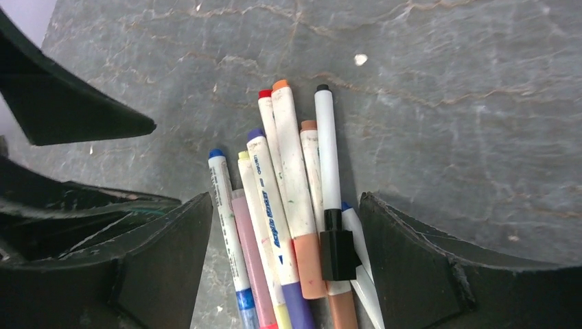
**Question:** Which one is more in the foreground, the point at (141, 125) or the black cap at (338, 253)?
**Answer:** the black cap at (338, 253)

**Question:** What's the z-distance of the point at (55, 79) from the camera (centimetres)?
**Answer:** 16.7 centimetres

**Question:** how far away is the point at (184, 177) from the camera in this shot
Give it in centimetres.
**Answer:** 22.8 centimetres

